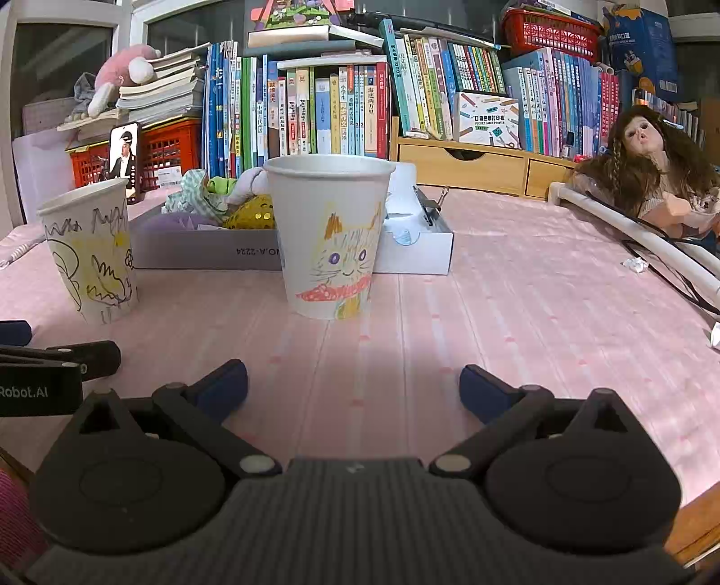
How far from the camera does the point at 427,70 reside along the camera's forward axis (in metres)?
0.527

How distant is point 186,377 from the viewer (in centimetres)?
14.7

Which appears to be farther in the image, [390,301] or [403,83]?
[403,83]

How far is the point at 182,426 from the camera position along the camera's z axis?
6.5 centimetres

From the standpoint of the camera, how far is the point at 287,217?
0.171 m

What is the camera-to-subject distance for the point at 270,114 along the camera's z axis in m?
0.552

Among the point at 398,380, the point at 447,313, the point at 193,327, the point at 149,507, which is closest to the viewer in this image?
the point at 149,507

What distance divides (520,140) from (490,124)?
70mm

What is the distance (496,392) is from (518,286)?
16.3 centimetres

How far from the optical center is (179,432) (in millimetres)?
66

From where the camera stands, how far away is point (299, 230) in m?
0.171

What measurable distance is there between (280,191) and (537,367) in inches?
6.48

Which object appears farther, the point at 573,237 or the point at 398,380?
the point at 573,237

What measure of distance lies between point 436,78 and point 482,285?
0.492 meters

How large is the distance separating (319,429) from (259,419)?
0.086 feet

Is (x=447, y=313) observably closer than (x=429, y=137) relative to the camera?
Yes

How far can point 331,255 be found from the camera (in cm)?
17.6

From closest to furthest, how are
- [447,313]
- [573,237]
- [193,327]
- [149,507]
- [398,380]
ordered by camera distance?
[149,507]
[398,380]
[193,327]
[447,313]
[573,237]

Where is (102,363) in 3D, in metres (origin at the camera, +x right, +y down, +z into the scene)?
(-0.129, 0.039, 0.132)

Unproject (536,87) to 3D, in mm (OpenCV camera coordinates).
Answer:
(330, -364, 470)

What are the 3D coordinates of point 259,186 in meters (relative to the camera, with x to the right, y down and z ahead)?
(-0.099, -0.103, 0.327)

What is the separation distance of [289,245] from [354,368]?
0.075m

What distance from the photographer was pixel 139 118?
495 millimetres
